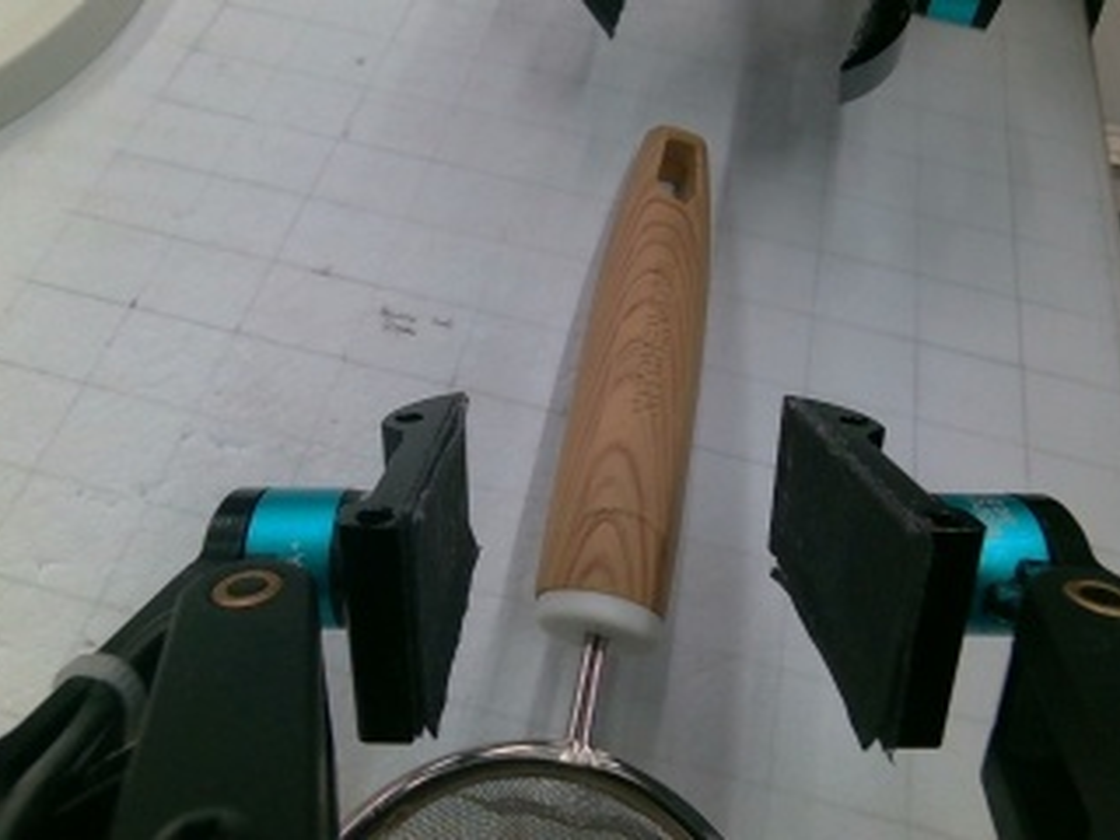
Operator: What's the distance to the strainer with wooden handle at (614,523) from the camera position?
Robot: approx. 11.8 cm
